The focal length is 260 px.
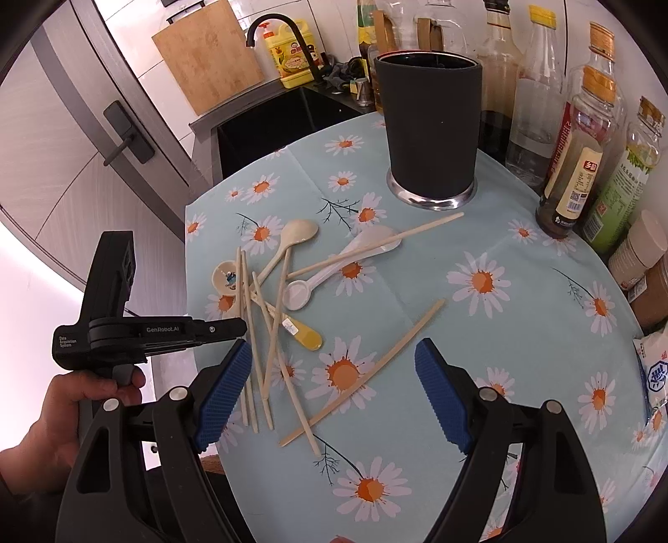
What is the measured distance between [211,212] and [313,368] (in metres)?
0.311

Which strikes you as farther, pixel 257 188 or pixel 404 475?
pixel 257 188

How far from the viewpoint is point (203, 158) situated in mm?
531

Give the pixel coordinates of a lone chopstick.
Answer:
(380, 364)

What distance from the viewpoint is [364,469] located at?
0.162 meters

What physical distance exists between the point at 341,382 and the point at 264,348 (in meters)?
0.084

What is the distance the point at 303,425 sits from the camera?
0.622 ft

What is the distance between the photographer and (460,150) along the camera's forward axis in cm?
20.9

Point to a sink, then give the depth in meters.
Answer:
(284, 120), 0.723 meters

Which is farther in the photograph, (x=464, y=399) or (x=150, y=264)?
(x=150, y=264)

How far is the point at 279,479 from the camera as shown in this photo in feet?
0.557

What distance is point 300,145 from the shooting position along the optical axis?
1.357ft

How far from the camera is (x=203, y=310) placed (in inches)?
11.14

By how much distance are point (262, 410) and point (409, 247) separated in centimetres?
21.4

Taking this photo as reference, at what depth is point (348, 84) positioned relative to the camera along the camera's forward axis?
506 millimetres

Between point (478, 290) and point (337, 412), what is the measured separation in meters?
0.166

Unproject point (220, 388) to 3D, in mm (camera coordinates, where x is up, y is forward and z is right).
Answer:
(-39, 79, -39)

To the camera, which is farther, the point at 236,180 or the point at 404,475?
the point at 236,180

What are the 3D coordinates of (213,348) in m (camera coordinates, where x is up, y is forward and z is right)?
(-0.078, 0.252, -0.128)
